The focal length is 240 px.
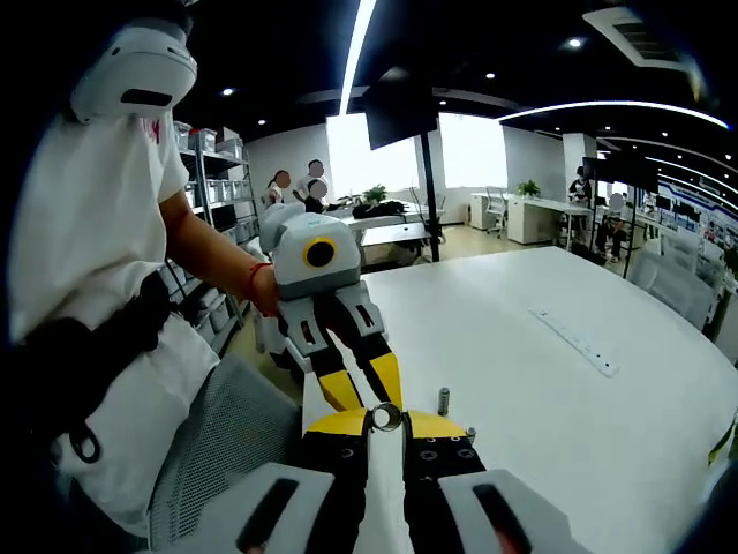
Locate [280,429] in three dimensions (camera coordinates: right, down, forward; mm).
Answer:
(-160, 216, 331)

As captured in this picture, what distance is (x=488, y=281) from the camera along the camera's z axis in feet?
2.47

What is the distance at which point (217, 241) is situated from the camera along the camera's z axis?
0.937ft

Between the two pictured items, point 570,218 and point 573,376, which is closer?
point 573,376

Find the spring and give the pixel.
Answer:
[386, 417]

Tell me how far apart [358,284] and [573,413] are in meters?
0.40

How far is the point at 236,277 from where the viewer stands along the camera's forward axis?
27.8cm

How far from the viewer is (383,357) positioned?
6.96 inches

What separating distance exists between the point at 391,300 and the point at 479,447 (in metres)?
0.48

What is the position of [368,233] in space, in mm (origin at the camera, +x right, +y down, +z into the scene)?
(-58, -307, 1181)

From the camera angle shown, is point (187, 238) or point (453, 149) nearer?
point (187, 238)

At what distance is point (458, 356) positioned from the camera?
464 mm

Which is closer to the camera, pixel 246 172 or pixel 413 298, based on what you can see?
pixel 413 298

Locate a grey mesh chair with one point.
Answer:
[232, 451]

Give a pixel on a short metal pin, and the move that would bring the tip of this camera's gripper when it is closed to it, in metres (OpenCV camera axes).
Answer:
(444,399), offset (0.090, 0.090, 0.203)

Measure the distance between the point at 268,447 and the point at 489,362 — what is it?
0.42 meters

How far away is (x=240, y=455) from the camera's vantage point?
239 mm

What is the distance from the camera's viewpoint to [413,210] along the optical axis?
2433 mm

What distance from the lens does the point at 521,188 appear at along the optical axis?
11.742ft

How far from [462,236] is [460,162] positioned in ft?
5.43

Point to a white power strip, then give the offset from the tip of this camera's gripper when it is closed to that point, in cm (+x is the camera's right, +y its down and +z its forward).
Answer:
(577, 337), offset (46.0, 3.6, 31.0)
